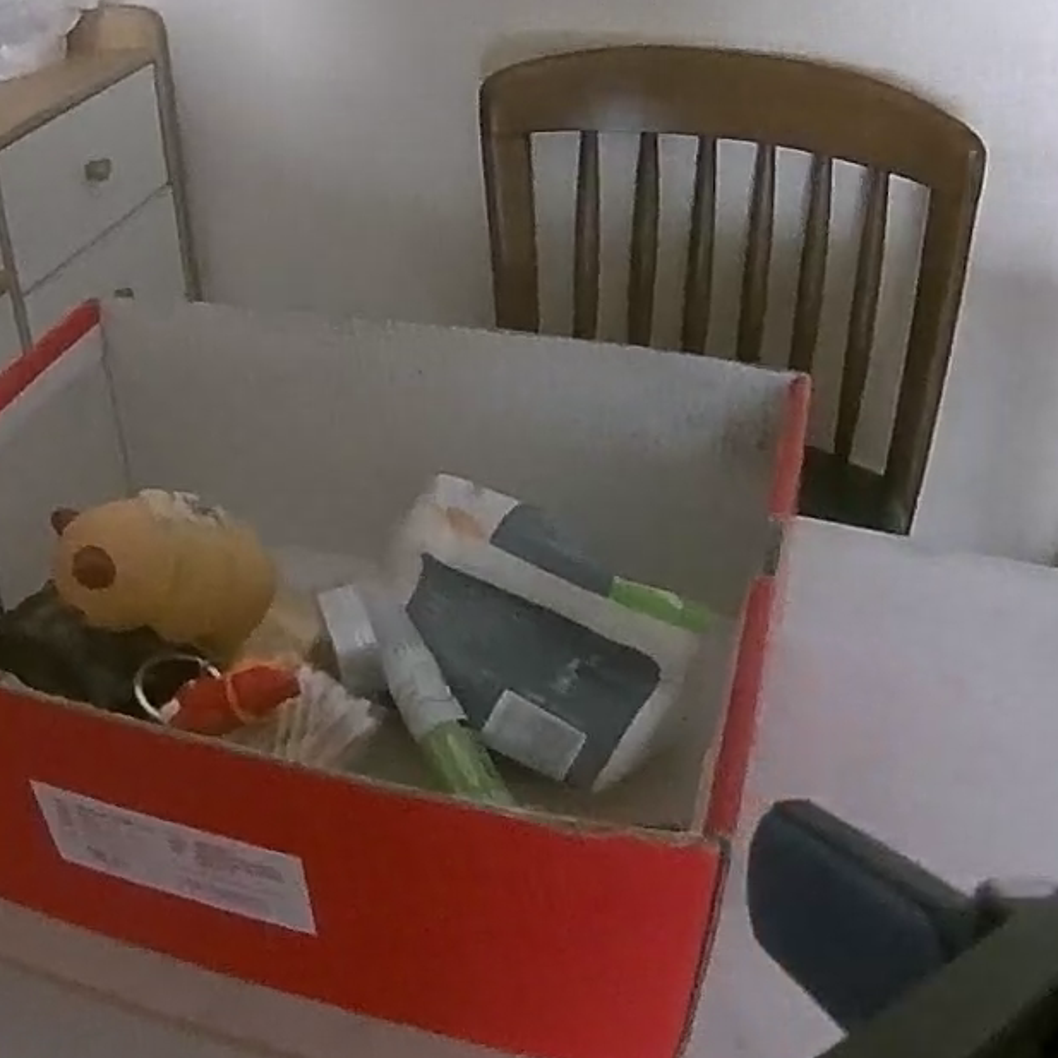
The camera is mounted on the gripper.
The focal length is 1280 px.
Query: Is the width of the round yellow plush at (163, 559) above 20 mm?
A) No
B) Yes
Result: B) Yes
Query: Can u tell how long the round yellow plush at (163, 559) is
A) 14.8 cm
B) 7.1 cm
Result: B) 7.1 cm
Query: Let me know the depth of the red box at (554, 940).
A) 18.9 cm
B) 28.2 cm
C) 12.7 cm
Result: B) 28.2 cm
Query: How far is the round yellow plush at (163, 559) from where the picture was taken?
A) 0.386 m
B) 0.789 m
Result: A) 0.386 m
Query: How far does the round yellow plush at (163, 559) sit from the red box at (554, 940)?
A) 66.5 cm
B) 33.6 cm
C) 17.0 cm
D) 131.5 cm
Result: C) 17.0 cm
